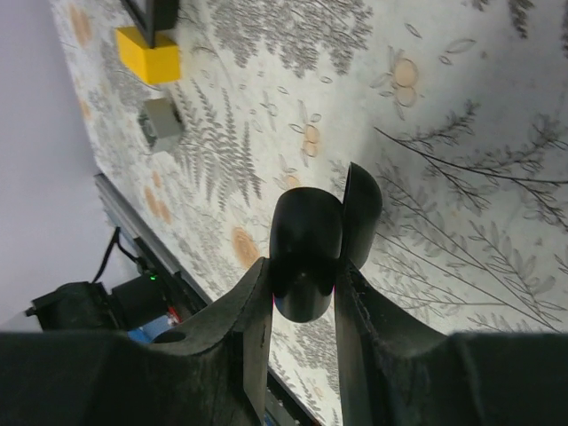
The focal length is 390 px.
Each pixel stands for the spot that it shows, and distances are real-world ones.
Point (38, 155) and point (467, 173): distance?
0.706 m
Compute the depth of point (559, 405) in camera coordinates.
0.028 m
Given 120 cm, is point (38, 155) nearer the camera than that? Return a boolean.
true
